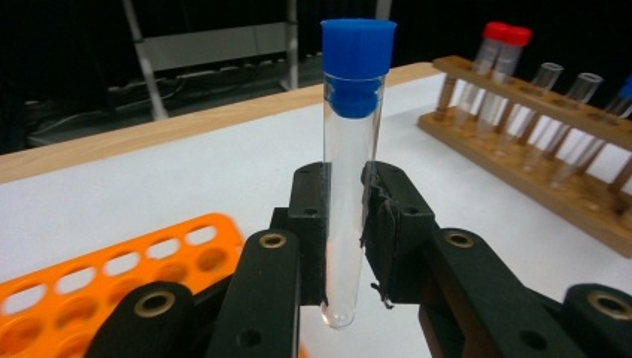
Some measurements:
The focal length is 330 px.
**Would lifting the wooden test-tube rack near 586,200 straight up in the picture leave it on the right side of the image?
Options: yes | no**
yes

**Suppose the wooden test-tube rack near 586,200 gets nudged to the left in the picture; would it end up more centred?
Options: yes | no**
yes

